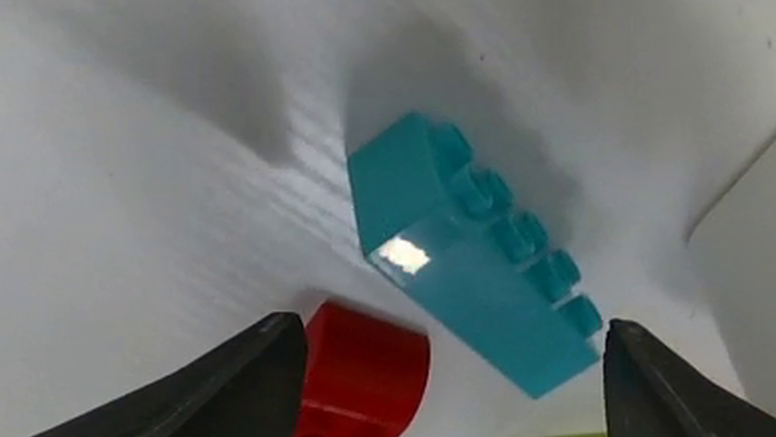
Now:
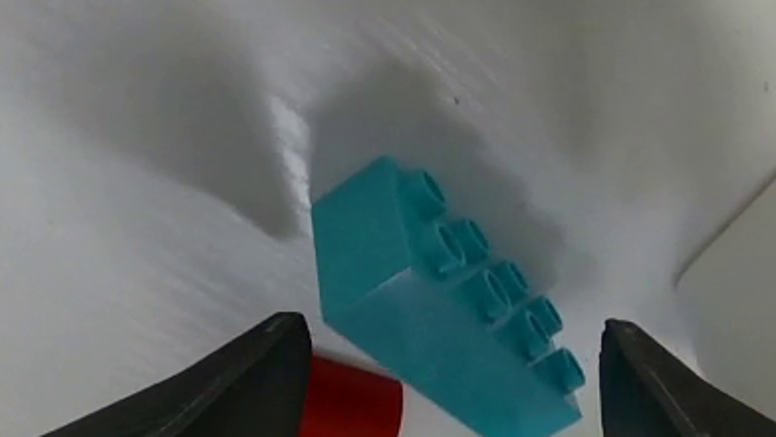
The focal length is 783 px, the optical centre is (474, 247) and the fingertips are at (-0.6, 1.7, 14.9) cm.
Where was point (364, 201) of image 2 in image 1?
[398, 151]
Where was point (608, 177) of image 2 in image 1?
[619, 137]
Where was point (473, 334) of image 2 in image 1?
[501, 274]
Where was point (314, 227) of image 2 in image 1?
[350, 178]
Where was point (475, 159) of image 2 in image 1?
[498, 114]
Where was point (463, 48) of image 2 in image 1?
[488, 7]
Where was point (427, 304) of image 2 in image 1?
[458, 239]
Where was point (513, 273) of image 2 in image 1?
[534, 223]
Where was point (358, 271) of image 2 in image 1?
[393, 215]
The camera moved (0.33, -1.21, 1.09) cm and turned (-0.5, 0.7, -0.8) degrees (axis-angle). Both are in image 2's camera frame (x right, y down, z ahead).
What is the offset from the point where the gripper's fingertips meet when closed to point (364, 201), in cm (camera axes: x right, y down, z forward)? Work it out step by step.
Match in image 1: (398, 151)
Lens distortion: small
Without the rotation = (398, 151) rotated by (0.5, -0.7, 0.8) degrees = (390, 143)
Shift in y = 143 - 201 = -58 px
Pixels from centre = 143 - 247 = -104 px
Depth = (focal length · move down - pixels from centre · move ahead) / shift = (783 · (-1.21) - (-104) · 1.09) / (-58) = (-947.43 - (-113.36)) / (-58) = -834.07 / (-58) = 14.4 cm
Right of the camera = (x - centre x) · depth / focal length = (364 - 474) · 14.4 / 783 = -2.0 cm
Down from the camera = (y - centre y) · depth / focal length = (201 - 247) · 14.4 / 783 = -0.8 cm
From the fingertips = (right, down, depth) - fingertips = (-2.0, -0.8, 14.4) - (-0.6, 1.7, 14.9) = (-1.4, -2.5, -0.5) cm
Between the fingers? no
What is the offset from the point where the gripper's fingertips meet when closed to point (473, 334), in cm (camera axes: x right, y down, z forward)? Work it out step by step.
Match in image 1: (501, 274)
Lens distortion: small
Without the rotation = (501, 274) rotated by (0.5, -0.7, 0.8) degrees = (491, 267)
Shift in y = 267 - 334 = -67 px
Pixels from centre = 267 - 247 = 20 px
Depth = (focal length · move down - pixels from centre · move ahead) / shift = (783 · (-1.21) - 20 · 1.09) / (-67) = (-947.43 - 21.8) / (-67) = -969.23 / (-67) = 14.5 cm
Right of the camera = (x - centre x) · depth / focal length = (473 - 474) · 14.5 / 783 = 0.0 cm
Down from the camera = (y - centre y) · depth / focal length = (334 - 247) · 14.5 / 783 = 1.6 cm
From the fingertips = (right, down, depth) - fingertips = (0.0, 1.6, 14.5) - (-0.6, 1.7, 14.9) = (0.6, -0.1, -0.4) cm
Between the fingers? yes
